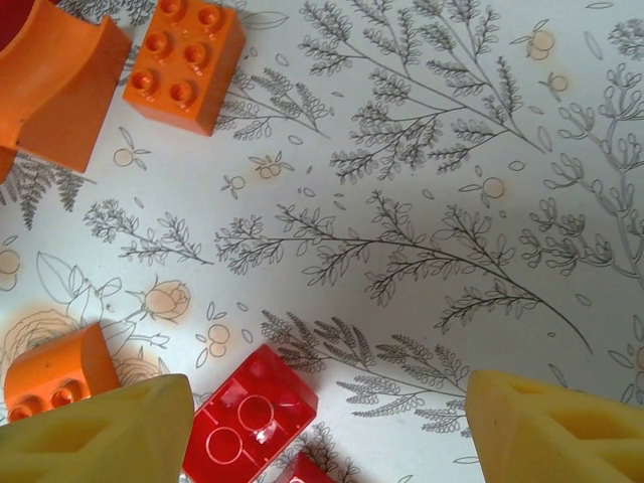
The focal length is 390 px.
For alignment with the orange six-stud brick at (x=184, y=63), what lateral step should the arm take, in inches? Just the number. Positive means right.
-2.2
alignment move for the red brick at (x=252, y=423), in inches? Just the number. Positive means right and up.
-1.1, -1.8
What is the forward (approach-axis) distance from the jaw tips to the red brick at (x=252, y=423), in inches? Just the number.
1.2
you need to point at the orange six-stud brick at (x=184, y=63) - up or down in your camera picture?
up
